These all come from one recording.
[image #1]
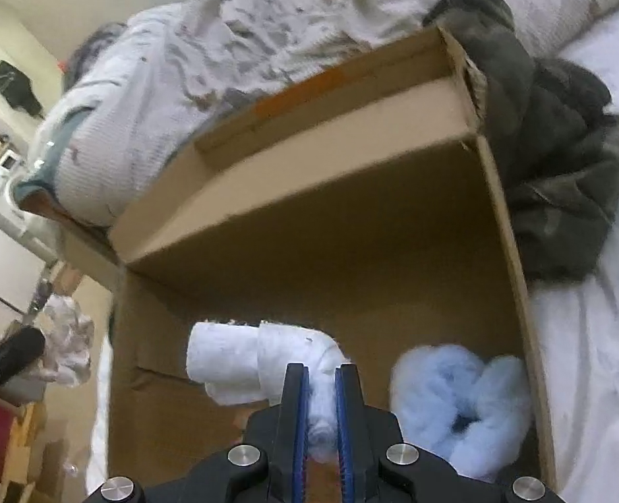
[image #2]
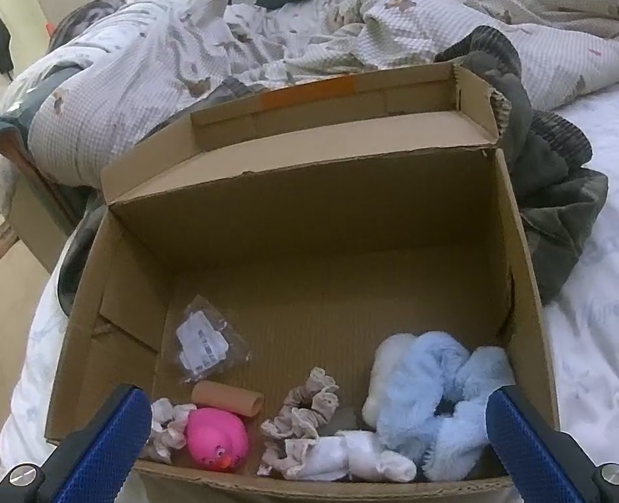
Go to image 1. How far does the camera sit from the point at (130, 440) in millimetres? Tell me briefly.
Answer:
Close to 264 millimetres.
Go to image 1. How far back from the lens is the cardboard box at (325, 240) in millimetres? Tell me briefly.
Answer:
285 millimetres.
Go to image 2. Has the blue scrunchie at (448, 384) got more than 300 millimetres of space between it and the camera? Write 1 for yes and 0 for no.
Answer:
0
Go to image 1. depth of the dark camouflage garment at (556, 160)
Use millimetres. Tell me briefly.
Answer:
Depth: 237 millimetres.
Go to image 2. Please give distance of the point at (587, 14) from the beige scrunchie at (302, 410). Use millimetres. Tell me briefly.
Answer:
Roughly 858 millimetres.
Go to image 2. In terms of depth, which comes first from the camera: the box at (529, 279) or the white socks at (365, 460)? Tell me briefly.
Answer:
The box, it seems.
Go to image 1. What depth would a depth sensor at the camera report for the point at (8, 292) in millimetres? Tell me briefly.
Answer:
2149 millimetres or so.
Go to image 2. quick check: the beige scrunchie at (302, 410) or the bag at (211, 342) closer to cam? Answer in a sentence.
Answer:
The beige scrunchie is nearer the lens.
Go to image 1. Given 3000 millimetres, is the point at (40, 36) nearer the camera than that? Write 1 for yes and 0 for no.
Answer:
1
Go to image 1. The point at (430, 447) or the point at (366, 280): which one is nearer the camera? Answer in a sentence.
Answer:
I'd say the point at (430, 447).
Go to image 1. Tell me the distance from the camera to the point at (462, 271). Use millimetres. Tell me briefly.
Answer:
Depth: 269 millimetres.
